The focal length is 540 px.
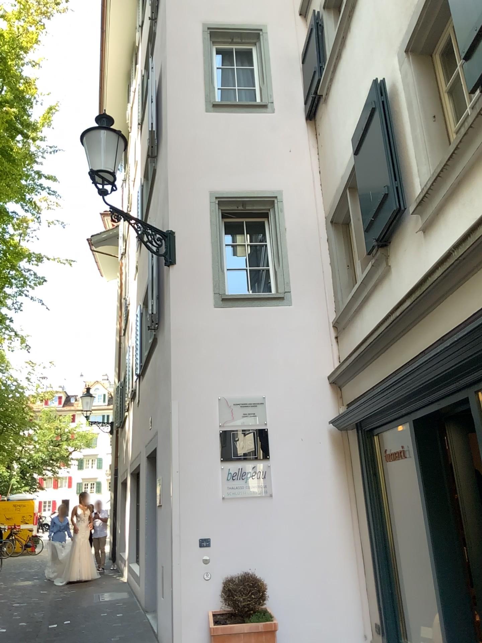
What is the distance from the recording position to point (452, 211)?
120 inches

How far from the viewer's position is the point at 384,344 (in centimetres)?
418

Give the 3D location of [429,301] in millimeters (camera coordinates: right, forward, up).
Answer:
(1204, 3443, 118)

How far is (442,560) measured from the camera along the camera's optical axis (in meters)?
3.78

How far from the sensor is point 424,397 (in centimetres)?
357

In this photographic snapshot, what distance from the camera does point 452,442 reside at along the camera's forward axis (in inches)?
156

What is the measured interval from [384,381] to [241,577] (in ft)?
7.22

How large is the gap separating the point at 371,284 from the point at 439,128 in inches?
56.2

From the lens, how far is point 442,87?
3479 millimetres

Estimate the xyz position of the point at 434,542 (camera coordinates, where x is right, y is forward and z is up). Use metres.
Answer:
(1.38, 3.86, -1.60)

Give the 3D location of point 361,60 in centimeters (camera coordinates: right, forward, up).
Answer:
(105, 471, 228)

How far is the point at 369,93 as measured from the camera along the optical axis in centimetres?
420

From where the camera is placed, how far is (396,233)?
402 centimetres

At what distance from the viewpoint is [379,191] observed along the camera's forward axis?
4.16m
